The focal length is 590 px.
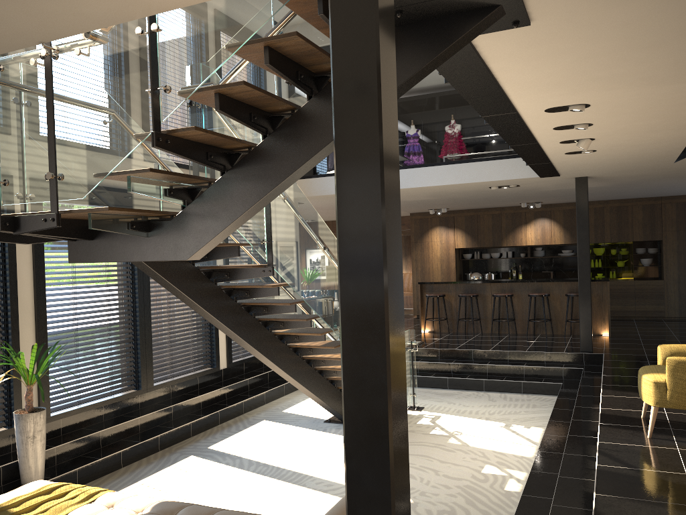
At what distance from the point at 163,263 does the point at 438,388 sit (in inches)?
237

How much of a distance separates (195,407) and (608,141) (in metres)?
5.86

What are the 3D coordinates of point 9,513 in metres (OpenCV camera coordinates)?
(-1.70, 1.26, 3.02)

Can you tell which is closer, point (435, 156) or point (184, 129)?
point (184, 129)

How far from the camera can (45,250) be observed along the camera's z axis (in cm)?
612

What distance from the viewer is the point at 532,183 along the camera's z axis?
32.0ft

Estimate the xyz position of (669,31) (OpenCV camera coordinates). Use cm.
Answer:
(174, -124, 316)

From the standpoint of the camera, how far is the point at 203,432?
24.3 feet

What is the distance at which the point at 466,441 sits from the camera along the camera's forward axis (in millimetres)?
6685

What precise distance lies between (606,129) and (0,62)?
498cm

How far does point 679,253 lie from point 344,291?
43.0ft

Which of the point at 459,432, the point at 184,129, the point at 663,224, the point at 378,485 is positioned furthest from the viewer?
the point at 663,224

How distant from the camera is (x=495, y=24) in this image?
2.94m

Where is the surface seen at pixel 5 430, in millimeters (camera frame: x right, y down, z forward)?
(-3173, 1546, 5588)

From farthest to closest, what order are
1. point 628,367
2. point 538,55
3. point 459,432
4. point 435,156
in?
point 435,156 → point 628,367 → point 459,432 → point 538,55

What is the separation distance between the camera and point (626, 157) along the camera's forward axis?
741 cm

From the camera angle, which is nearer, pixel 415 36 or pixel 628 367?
pixel 415 36

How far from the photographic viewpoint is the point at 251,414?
26.9ft

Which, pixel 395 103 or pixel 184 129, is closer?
pixel 395 103

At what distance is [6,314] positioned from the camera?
5732 mm

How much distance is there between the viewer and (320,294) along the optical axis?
5770 mm

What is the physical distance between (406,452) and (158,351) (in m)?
6.12

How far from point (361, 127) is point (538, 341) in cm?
923
